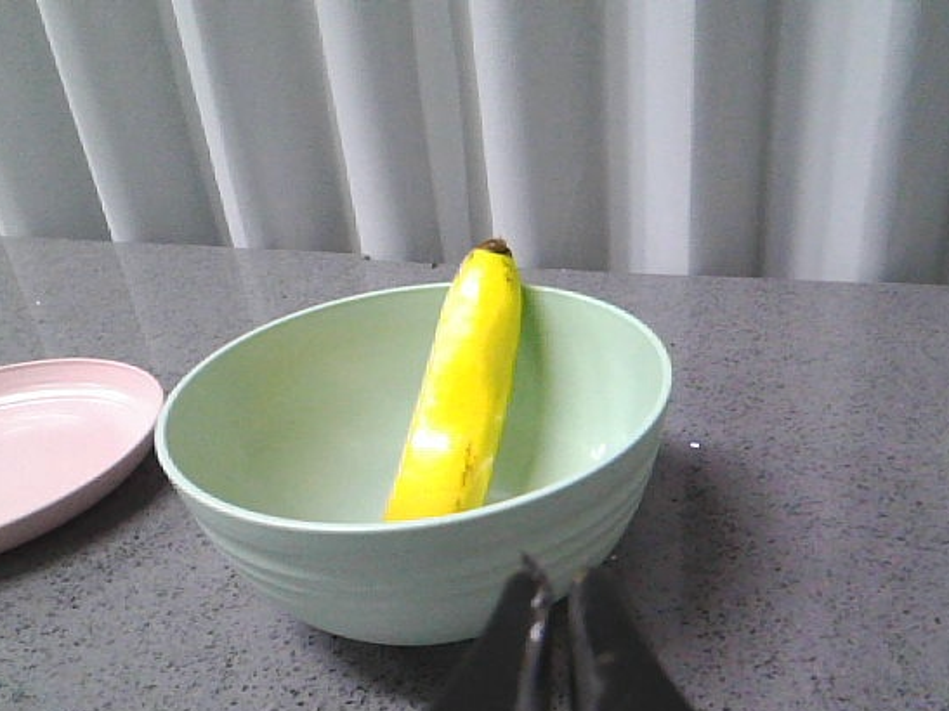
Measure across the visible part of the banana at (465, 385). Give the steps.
Physical size ~ 3.8 cm
Edge pixels: (425, 374), (508, 397)
Apparent size = sqrt((508 - 425)**2 + (397 - 374)**2) = 86 px
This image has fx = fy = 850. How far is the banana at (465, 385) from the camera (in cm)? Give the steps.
Distance = focal length * physical size / apparent size = 850 * 3.8 / 86 = 37.6 cm
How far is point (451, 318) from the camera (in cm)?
38.1
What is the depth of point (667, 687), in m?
0.084
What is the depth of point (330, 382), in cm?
40.7
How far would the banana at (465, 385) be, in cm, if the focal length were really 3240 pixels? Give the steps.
Distance = focal length * physical size / apparent size = 3240 * 3.8 / 86 = 143.2 cm
